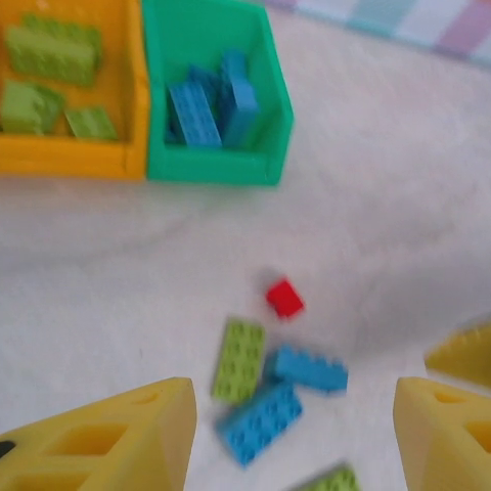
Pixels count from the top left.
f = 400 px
**With a dark bar growing down from the image's top, would the red lego at (x=282, y=297) stay uncovered longer than the light blue lego at (x=255, y=425)?
(A) no
(B) yes**
(A)

**Which side of the photo, top or bottom, should a crop start from so that the red lego at (x=282, y=297) disappears before the light blue lego at (x=255, y=425)?
(A) top
(B) bottom**
(A)

